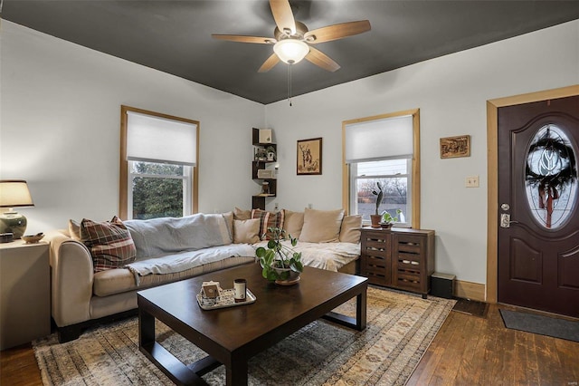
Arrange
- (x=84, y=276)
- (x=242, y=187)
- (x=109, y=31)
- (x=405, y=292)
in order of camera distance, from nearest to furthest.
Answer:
(x=84, y=276) < (x=109, y=31) < (x=405, y=292) < (x=242, y=187)

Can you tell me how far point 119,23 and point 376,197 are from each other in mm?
3426

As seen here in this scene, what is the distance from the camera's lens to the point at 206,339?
1507 millimetres

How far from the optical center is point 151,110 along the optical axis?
3.78 m

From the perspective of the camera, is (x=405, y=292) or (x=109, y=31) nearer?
(x=109, y=31)

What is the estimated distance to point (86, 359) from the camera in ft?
6.81

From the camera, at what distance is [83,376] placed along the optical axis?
1888 mm

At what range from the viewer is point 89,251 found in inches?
99.0

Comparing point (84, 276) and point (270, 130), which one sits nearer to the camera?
point (84, 276)

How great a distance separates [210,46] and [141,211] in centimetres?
209

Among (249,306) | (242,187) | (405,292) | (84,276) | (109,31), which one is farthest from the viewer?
(242,187)

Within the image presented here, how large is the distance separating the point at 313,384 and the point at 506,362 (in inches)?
53.0

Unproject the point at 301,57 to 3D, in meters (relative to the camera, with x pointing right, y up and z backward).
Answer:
(0.10, 1.13, -2.53)

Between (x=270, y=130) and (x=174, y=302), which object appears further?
(x=270, y=130)

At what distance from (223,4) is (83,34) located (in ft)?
5.06

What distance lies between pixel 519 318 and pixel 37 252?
413 cm

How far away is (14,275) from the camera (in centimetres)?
227

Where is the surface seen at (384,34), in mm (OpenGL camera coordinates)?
(929, 1551, -2984)

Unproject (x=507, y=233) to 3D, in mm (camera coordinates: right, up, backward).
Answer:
(2237, -412, -3109)

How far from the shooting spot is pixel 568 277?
9.18 ft

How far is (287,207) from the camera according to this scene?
4.96m

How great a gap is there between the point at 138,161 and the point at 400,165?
327cm

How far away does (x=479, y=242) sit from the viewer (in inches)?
129
